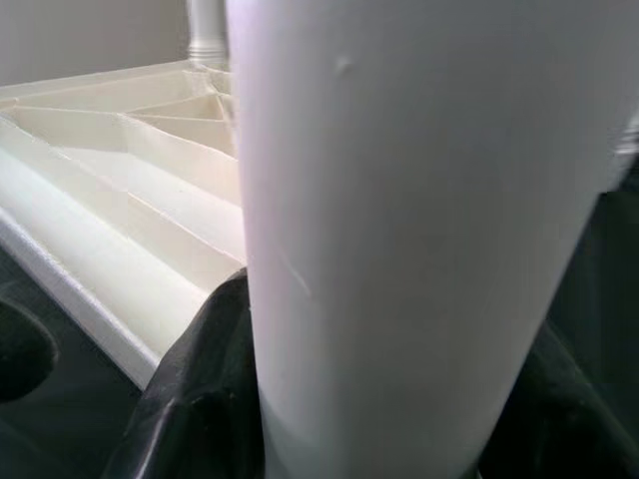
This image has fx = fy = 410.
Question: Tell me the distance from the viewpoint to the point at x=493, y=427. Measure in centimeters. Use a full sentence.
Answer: The depth of the point at x=493, y=427 is 5.9 cm.

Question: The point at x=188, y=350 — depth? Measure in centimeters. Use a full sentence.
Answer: The point at x=188, y=350 has a depth from the camera of 6.0 cm.

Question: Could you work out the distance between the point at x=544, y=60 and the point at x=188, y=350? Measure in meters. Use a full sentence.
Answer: The point at x=188, y=350 lies at a distance from the point at x=544, y=60 of about 0.060 m.

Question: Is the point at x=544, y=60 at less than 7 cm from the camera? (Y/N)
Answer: Y

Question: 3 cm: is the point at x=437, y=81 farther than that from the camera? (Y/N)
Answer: Y

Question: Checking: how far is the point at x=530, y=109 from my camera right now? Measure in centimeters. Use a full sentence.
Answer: Seen from the camera, the point at x=530, y=109 lies at a depth of 4.6 cm.

